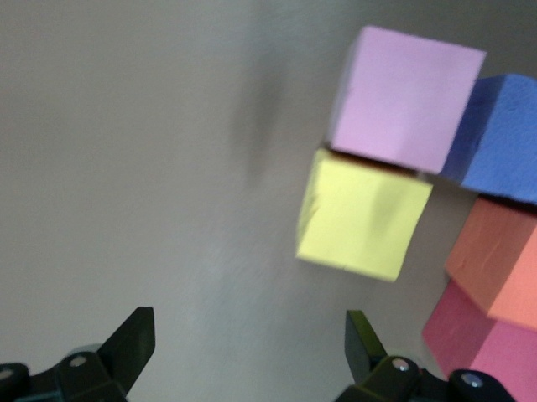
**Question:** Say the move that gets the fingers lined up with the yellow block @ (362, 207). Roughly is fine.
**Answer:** 6 centimeters right; 6 centimeters up

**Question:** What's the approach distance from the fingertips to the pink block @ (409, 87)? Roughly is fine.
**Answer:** About 1 centimeter

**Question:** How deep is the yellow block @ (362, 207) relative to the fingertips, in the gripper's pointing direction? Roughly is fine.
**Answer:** About 2 centimeters

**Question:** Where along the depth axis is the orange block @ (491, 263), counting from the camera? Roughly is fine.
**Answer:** About 20 centimeters

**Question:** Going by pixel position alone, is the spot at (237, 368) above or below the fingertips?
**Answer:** Below

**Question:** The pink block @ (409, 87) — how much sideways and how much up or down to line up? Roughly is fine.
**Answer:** 8 centimeters right; 12 centimeters up

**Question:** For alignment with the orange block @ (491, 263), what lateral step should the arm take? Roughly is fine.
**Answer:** 15 centimeters right

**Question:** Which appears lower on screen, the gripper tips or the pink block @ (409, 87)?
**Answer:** The gripper tips

